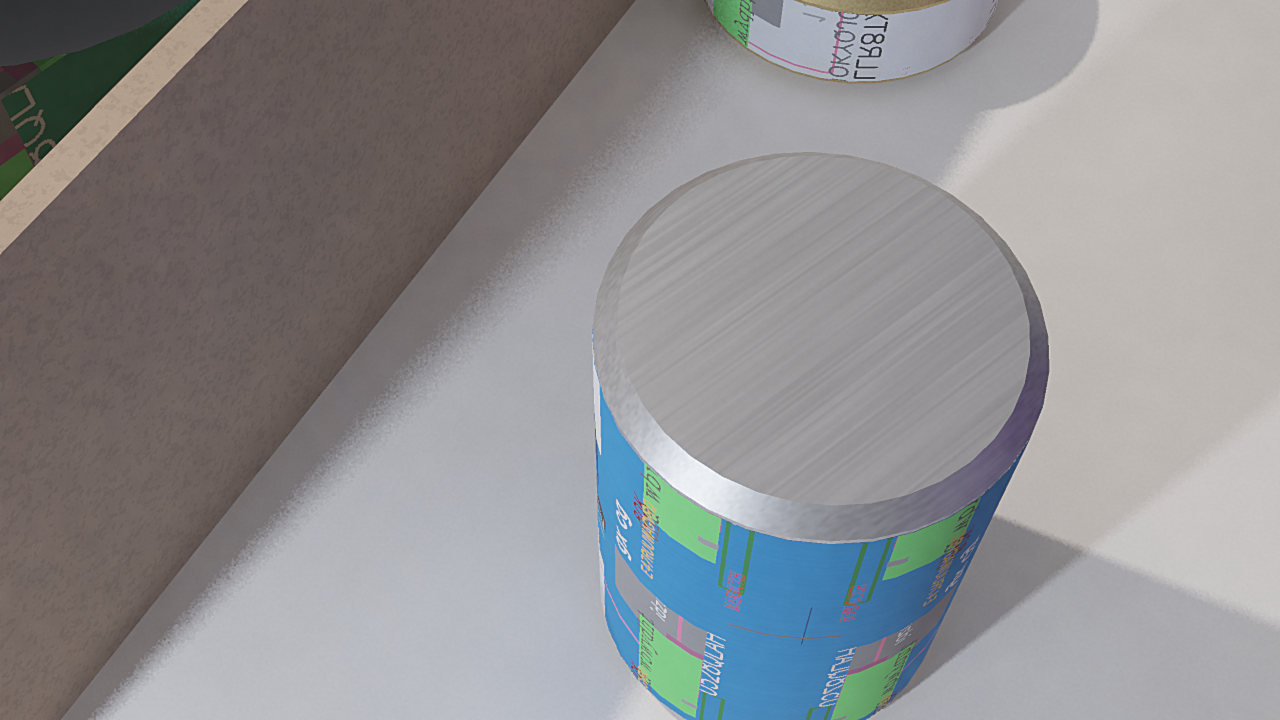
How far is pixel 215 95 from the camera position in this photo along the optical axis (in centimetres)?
27.4

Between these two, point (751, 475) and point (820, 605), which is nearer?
point (751, 475)

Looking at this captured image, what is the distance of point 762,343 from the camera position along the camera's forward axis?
246mm

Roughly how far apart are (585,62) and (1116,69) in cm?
14.4

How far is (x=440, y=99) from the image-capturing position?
1.157 ft

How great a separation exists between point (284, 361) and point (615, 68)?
0.431ft

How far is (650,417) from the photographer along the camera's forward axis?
0.239 metres

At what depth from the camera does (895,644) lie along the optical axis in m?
0.283

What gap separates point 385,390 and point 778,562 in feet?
0.498

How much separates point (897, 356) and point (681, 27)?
20.5 cm

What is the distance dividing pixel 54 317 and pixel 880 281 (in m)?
0.138

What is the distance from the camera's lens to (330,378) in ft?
1.206

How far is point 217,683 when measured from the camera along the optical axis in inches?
13.01

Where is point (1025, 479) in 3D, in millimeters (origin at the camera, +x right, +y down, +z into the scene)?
(89, 27, 357)

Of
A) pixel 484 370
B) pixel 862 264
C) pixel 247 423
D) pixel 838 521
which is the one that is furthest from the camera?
pixel 484 370

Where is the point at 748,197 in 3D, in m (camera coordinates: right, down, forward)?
(0.018, -0.027, 0.261)

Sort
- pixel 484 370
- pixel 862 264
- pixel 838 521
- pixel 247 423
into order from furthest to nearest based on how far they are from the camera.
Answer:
pixel 484 370, pixel 247 423, pixel 862 264, pixel 838 521

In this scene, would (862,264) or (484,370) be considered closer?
(862,264)

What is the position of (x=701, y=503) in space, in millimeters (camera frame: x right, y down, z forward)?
(9, 22, 236)

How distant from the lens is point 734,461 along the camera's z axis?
0.236 m

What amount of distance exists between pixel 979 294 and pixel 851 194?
1.09 inches

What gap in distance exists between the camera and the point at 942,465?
236 mm

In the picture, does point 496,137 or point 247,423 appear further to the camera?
point 496,137
